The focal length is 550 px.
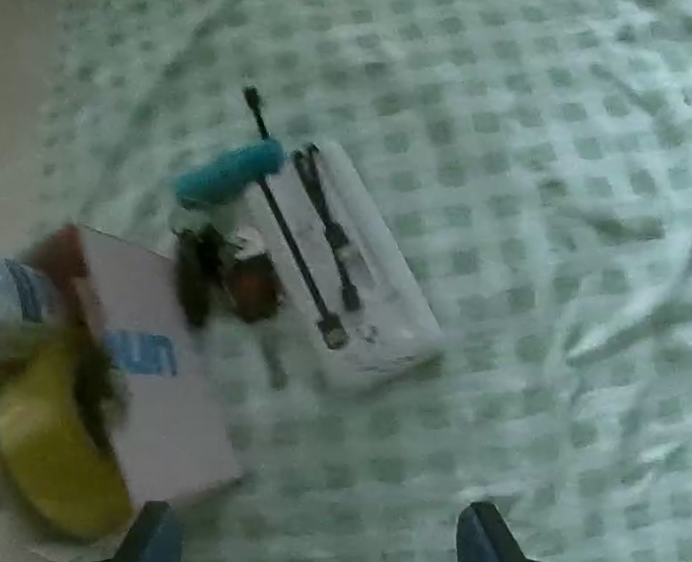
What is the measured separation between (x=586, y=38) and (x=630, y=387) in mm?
220

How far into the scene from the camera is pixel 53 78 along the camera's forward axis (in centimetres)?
42.4

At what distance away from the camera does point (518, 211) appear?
0.30 metres

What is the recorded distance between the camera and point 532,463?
268 mm

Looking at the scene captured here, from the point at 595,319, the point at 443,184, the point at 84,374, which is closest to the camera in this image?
the point at 84,374

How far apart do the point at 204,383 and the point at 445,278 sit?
15.0 centimetres

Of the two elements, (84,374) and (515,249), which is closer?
(84,374)

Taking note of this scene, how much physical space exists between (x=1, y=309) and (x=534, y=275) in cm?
27.2

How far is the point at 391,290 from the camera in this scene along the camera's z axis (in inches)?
11.45

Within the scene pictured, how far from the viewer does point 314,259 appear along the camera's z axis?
0.30 meters

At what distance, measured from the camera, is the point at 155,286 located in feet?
1.01

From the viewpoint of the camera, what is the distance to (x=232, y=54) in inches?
14.47

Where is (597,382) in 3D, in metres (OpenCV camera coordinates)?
(0.135, 0.049, 0.269)

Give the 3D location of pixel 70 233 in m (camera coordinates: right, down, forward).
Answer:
(-0.142, -0.029, 0.261)

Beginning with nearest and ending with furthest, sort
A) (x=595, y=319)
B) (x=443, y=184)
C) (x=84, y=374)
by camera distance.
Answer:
(x=84, y=374)
(x=595, y=319)
(x=443, y=184)

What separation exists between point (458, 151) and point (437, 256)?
6.6 centimetres

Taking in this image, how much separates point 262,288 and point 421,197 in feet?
0.35

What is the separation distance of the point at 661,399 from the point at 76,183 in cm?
41.9

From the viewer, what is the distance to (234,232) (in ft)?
1.11

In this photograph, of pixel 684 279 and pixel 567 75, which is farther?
pixel 567 75

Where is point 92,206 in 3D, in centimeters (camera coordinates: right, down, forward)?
(-18.1, -6.0, 36.6)

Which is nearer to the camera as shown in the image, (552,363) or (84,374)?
(84,374)

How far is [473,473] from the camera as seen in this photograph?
275 mm
